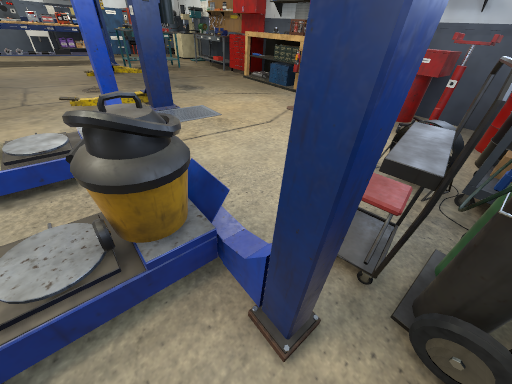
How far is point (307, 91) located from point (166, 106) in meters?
3.671

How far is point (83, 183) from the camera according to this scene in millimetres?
758

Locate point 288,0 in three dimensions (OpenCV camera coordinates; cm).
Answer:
(72.5, -427.2, 492.8)

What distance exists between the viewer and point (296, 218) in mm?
601

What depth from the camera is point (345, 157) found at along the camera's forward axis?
16.81 inches

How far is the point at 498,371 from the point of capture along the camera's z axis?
2.331 feet

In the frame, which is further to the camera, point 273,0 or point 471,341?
point 273,0

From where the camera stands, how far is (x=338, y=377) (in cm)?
87.9

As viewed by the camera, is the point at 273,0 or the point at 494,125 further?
the point at 273,0

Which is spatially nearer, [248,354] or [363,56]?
[363,56]

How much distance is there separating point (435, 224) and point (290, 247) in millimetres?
1597

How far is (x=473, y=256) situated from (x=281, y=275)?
708mm

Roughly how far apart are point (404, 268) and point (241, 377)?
1.085 metres

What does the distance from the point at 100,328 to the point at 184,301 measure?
0.355 m

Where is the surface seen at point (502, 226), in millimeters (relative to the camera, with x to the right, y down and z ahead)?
(803, 112, 720)

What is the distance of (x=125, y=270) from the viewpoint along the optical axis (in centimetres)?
91.6

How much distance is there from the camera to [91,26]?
6.560ft

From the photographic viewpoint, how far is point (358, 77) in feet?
1.183

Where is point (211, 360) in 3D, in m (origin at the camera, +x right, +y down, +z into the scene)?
(-0.181, 0.685, 0.898)

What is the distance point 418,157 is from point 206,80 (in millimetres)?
5720

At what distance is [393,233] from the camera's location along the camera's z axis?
54.13 inches

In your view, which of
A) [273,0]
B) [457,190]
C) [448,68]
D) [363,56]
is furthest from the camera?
[273,0]

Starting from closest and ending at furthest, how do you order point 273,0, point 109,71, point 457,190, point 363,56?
1. point 363,56
2. point 457,190
3. point 109,71
4. point 273,0
